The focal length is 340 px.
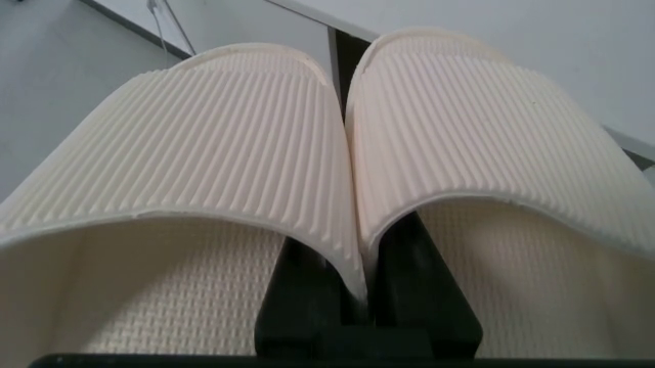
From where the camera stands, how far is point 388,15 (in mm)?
314

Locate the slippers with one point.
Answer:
(246,143)

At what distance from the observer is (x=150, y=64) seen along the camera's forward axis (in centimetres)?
128.6

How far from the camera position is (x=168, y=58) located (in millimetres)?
1164
